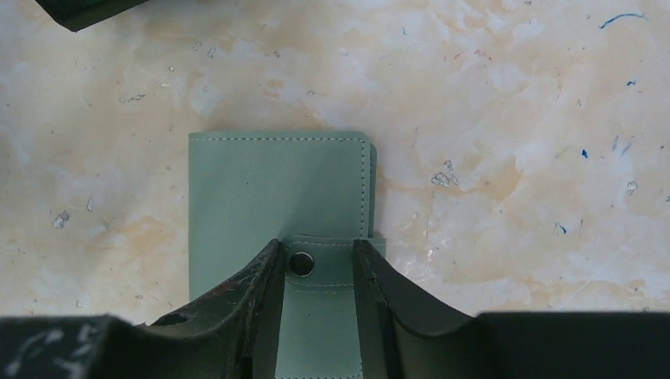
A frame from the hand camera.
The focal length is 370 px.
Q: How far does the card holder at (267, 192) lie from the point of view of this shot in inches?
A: 5.8
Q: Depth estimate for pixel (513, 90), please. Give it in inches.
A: 6.3
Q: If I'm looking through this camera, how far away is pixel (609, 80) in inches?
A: 6.3
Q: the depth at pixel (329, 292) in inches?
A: 5.9
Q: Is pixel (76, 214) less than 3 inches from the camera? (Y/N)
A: N
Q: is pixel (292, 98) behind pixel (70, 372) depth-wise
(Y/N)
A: Y
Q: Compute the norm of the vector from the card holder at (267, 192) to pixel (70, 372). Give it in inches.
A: 4.7
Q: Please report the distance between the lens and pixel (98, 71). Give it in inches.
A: 6.4
